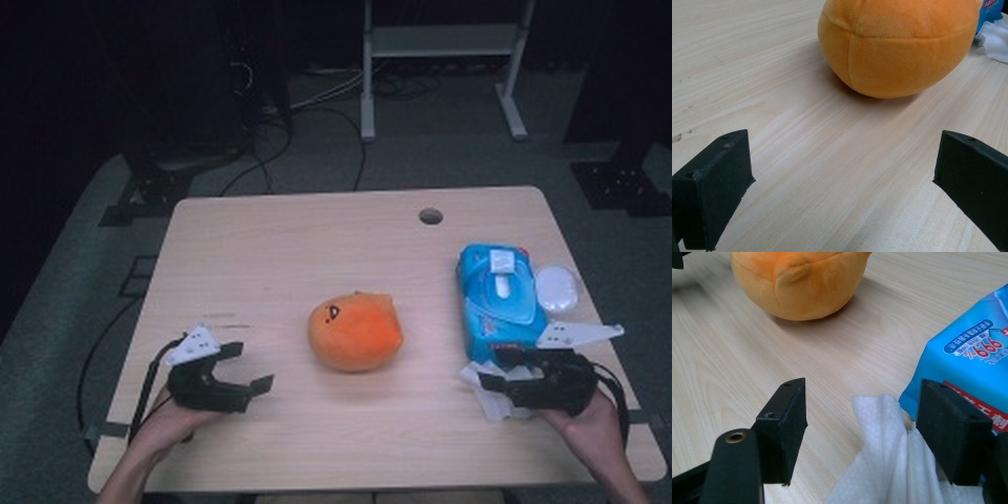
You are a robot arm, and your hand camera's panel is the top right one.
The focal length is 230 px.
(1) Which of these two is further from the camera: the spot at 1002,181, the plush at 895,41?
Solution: Looks like the plush at 895,41.
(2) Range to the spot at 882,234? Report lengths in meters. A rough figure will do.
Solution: About 0.14 meters.
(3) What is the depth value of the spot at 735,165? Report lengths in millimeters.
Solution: Depth: 78 millimeters.
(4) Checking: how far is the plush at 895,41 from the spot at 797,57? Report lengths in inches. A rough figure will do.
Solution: I'd say 5 inches.
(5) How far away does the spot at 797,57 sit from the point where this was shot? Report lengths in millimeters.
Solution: About 243 millimeters from the camera.
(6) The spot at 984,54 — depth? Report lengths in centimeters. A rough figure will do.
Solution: Its depth is about 33 centimeters.
